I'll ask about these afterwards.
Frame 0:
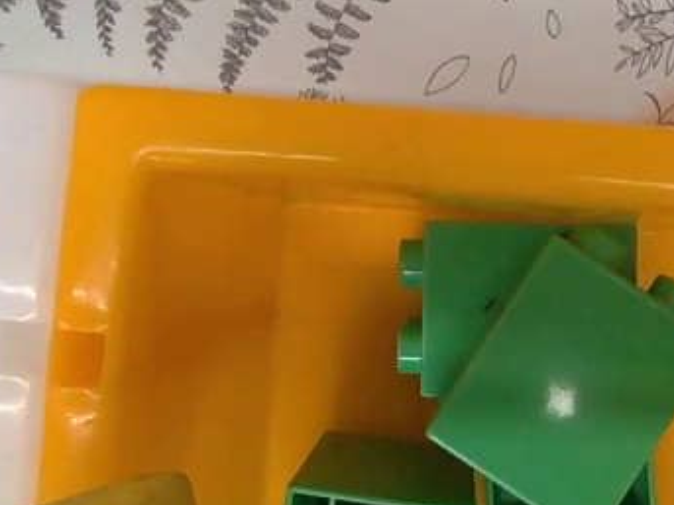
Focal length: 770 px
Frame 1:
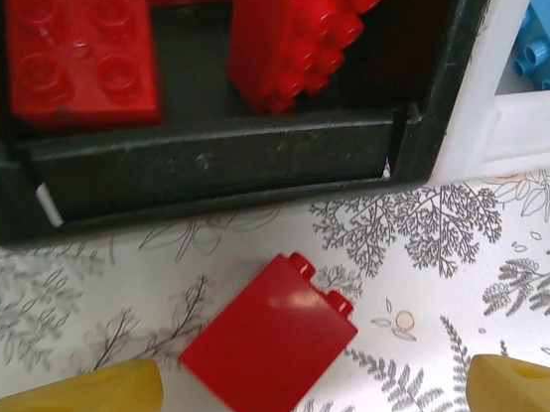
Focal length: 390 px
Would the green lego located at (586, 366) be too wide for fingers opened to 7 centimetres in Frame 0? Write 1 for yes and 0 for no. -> 0
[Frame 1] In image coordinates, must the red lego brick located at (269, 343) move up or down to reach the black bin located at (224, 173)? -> Up
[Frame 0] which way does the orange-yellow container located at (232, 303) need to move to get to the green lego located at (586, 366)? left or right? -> Right
